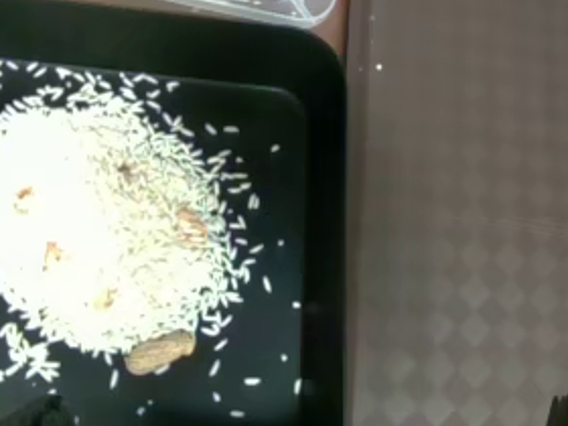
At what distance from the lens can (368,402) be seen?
28.3 cm

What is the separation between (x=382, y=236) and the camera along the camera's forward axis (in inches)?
11.99

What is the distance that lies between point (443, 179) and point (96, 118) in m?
0.17

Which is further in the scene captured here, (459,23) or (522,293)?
(459,23)

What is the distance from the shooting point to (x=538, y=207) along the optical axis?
0.32 m

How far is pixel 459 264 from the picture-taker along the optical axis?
30.7 cm

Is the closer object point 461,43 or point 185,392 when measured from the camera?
point 185,392

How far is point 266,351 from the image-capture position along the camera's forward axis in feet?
0.93

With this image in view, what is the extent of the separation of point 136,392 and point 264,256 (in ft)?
0.25

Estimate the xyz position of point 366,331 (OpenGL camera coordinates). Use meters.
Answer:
(0.036, -0.052, -0.292)

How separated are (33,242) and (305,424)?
0.14 meters

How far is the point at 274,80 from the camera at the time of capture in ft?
1.02

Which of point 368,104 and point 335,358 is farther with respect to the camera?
point 368,104

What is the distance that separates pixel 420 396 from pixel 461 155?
11.7 centimetres

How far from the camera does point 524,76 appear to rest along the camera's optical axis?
0.34 metres

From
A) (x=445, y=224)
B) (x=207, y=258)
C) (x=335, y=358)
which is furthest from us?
(x=445, y=224)

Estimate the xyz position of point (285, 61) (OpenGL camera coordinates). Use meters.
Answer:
(0.001, 0.069, -0.300)

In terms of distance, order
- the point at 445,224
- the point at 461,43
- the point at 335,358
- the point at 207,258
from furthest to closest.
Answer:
1. the point at 461,43
2. the point at 445,224
3. the point at 207,258
4. the point at 335,358

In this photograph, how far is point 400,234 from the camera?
1.004 ft

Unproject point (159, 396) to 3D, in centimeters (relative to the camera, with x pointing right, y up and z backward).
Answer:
(-5.0, -7.4, -27.1)

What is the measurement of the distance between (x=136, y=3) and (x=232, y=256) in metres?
0.13

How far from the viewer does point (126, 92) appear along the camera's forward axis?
30.4 centimetres

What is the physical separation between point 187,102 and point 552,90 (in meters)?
0.19
